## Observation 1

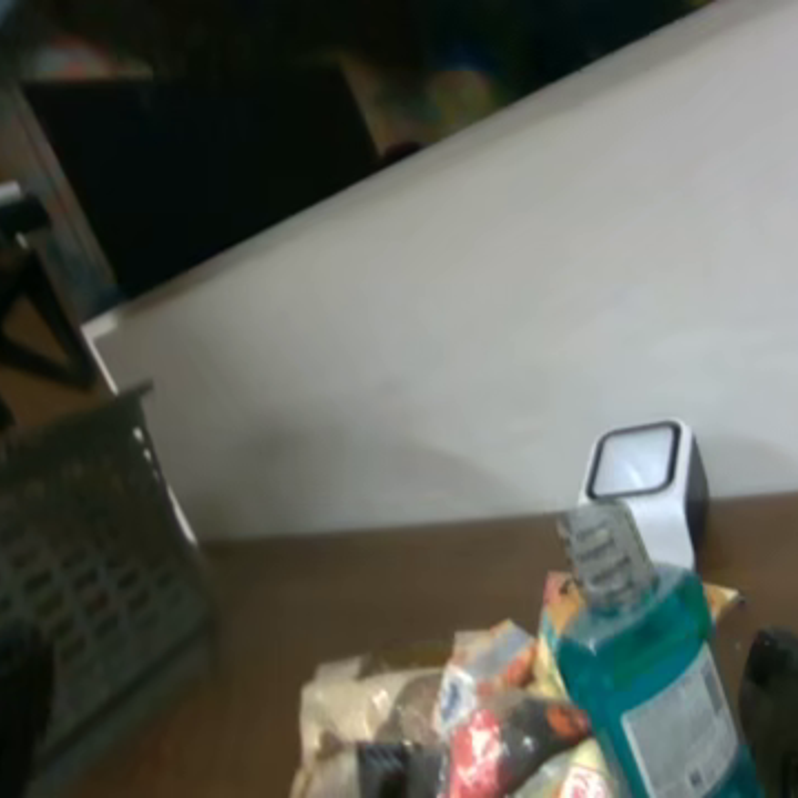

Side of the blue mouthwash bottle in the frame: right.
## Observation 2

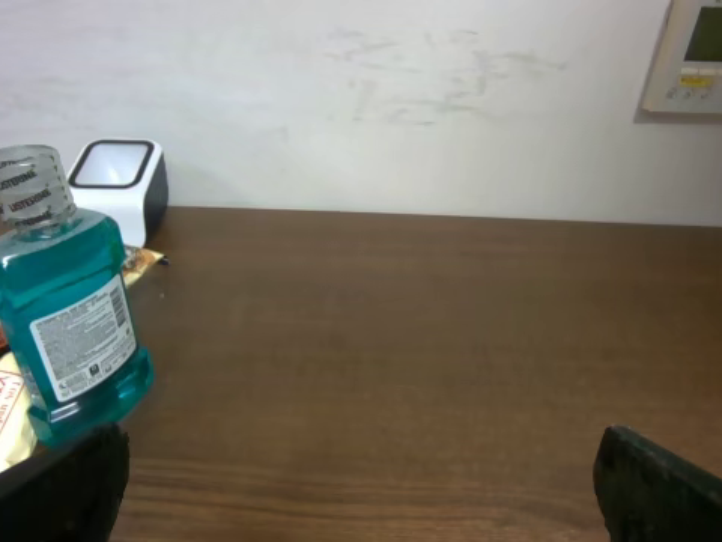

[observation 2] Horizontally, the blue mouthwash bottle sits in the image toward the left.
